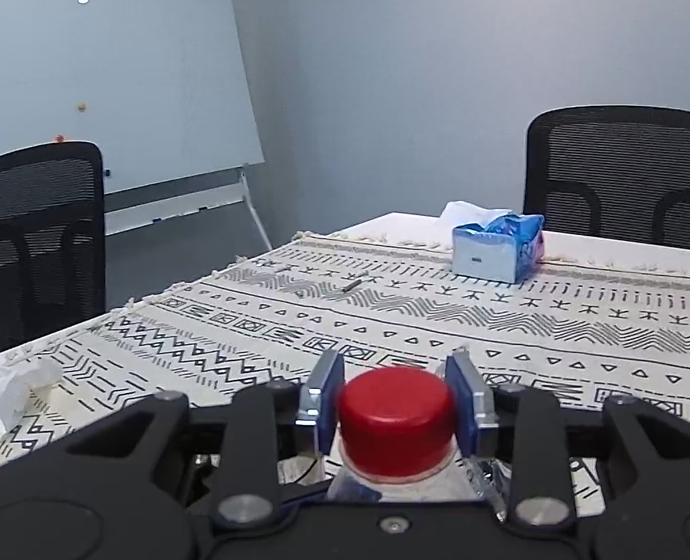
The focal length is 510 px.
How far is the point at <22, 93> from where the picture was taken? (in feet) Digits only.
=> 4.8
Guess how far the point at <30, 225> is from the lens. (in feet) Digits only.
=> 3.1
Estimate the distance that separates the point at <166, 157> and the point at <520, 107>. (in feet) Digits only.
=> 4.4
What's the straight distance from the point at <30, 225> over to the point at <322, 1>? (in feet) Digits only.
=> 5.3
What's the z-distance of the point at <166, 157> from the camera? (in feet) Digits only.
=> 6.2
Give me the range from the camera to the point at <224, 68>. (in feet) Digits only.
=> 6.8
